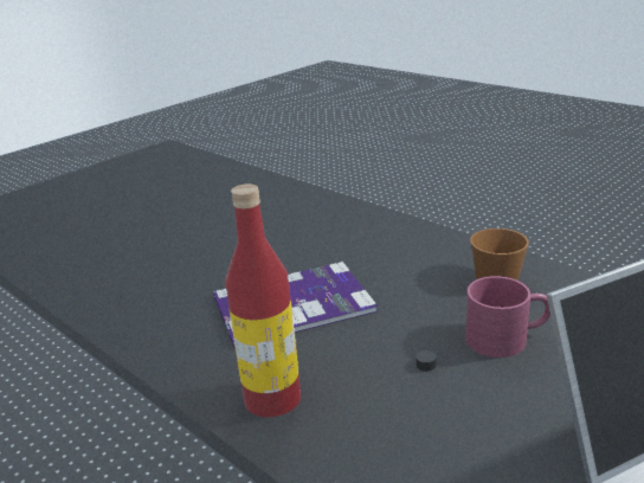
How far apart, point to point, are the mug @ column 500, row 323 and the cap @ column 425, row 360? Report lengths in cm. -> Approximately 11.3 centimetres
How far does the camera sit from the cap @ column 425, row 360? Report lengths in cm. -> Approximately 91.5 centimetres
From this vantage point, how far off is the bottle @ column 261, row 314? Report lengths in cm. -> Approximately 78.8 centimetres
Distance of the cup @ column 498, row 244 from the lens? Report lengths in cm. -> Approximately 111.5 centimetres
How far from the camera would you say pixel column 512, row 266 is? Report lengths in cm. -> Approximately 104.8 centimetres
Is the separation between the mug @ column 500, row 323 and the camera under 54 centimetres? -> No
How far does pixel column 226, row 257 lie from the point of view of this shot? Report lengths in cm. -> Approximately 125.8 centimetres
how far away is pixel column 365, row 481 from the camera in this shot
Report lengths in cm. -> Approximately 75.4 centimetres
